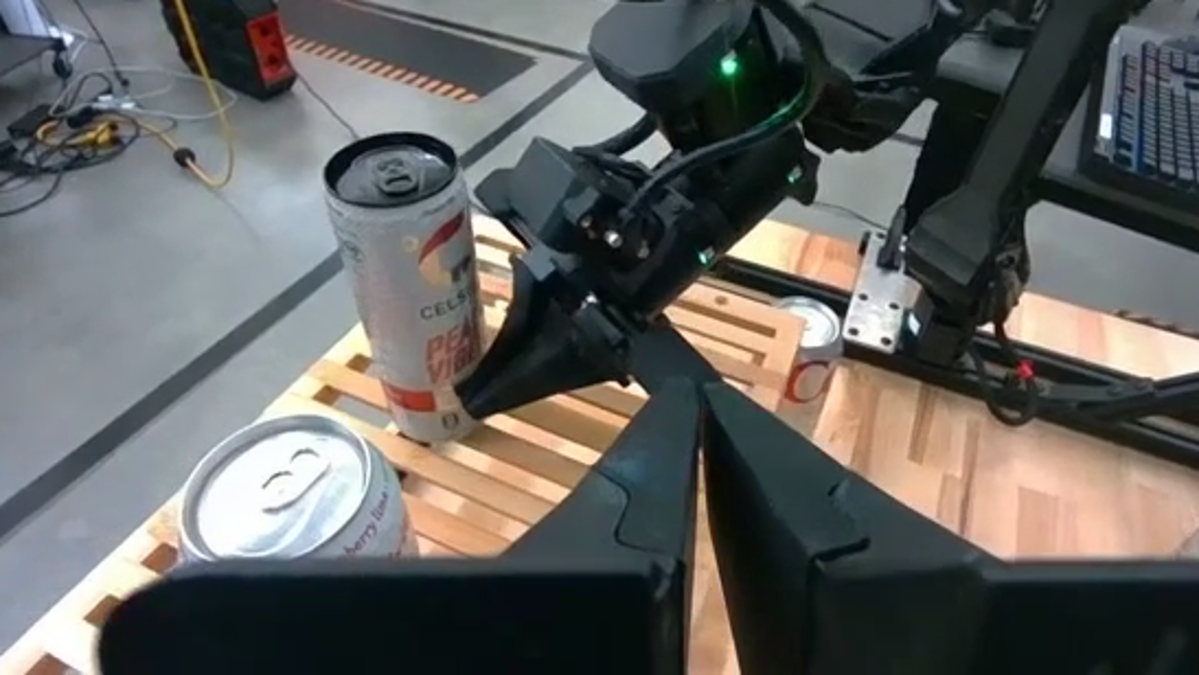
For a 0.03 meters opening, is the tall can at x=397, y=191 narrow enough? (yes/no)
no
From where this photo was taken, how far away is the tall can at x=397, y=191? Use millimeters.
about 292 millimeters
